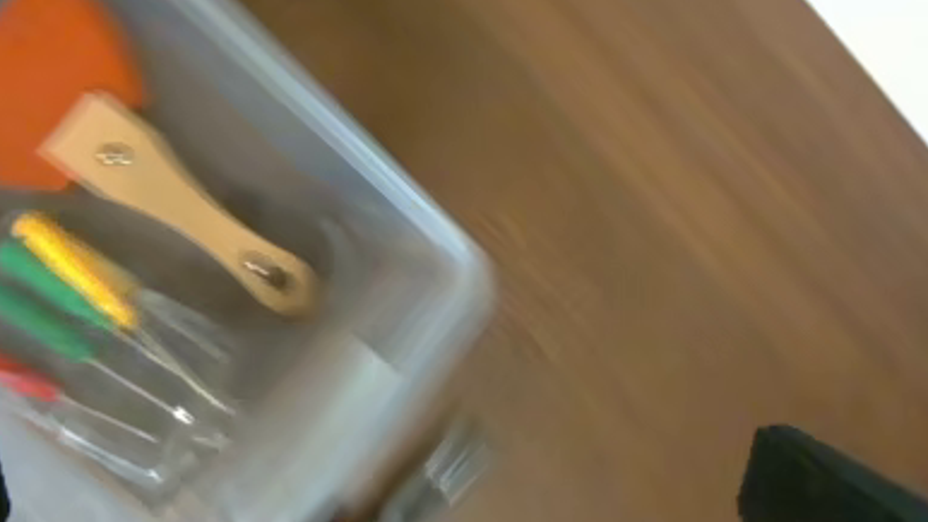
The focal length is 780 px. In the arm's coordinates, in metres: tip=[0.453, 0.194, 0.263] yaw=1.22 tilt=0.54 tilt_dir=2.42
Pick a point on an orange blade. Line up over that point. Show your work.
Orange blade: at (44, 56)
Where the gripper would land: (240, 296)
Error right in the image ≈ -0.088 m
Error up in the image ≈ 0.105 m
Image right, in the arm's axes = (cos(yaw), sin(yaw)) = (cos(1.22), sin(1.22)) = (0.344, 0.939)
Image up, in the arm's axes = (-sin(yaw), cos(yaw)) = (-0.939, 0.344)
Move = error right · image right + error up · image up = -0.088 · (0.344, 0.939) + 0.105 · (-0.939, 0.344) = (-0.129, -0.047) m
New position = tip + move = (0.453, 0.194) + (-0.129, -0.047) = (0.324, 0.147) m
Distance to move = √((-0.129)² + (-0.047)²) = 0.137 m
Lined up before moving (within 0.02 m)? 0.137 ≥ 0.02, so no
